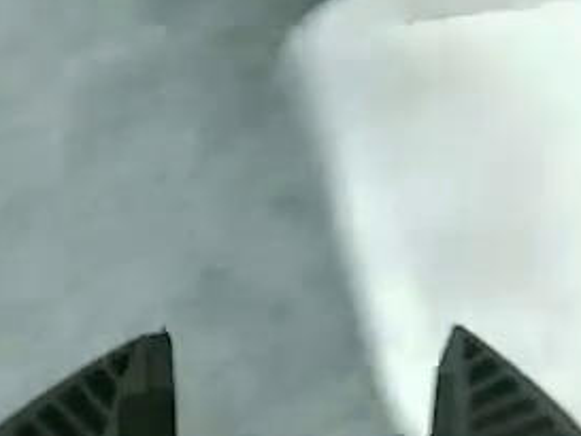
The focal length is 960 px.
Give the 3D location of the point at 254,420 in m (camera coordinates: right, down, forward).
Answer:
(-0.009, 0.048, 0.231)

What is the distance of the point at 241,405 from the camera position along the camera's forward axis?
231mm

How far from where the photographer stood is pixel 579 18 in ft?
0.722

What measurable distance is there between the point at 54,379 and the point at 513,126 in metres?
0.126

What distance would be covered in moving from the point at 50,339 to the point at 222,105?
7.2 centimetres

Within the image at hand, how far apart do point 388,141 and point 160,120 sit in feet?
0.180

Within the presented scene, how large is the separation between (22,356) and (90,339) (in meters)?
0.018

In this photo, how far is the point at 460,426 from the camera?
111mm

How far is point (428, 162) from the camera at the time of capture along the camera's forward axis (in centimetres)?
22.4

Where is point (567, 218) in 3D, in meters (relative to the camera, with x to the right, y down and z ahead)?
(0.062, 0.000, 0.222)

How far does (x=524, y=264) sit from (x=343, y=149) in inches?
1.92

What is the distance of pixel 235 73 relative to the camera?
0.228 metres

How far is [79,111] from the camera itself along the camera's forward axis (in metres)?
0.232

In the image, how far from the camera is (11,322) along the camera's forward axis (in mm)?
236

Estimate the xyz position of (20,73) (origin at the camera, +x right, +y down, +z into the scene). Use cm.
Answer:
(-6.7, -3.6, 23.3)

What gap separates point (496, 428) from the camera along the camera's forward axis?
0.359 ft

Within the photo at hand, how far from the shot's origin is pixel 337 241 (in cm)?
22.7
